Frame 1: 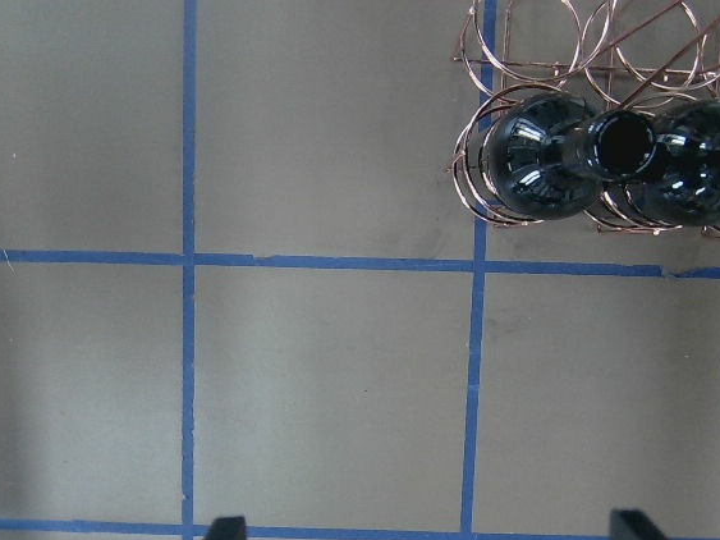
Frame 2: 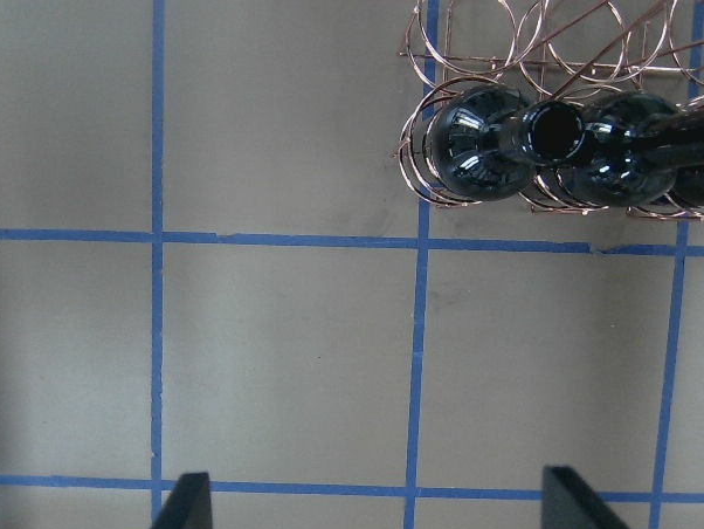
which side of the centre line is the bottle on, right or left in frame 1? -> right
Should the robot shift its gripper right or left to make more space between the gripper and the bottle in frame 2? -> left
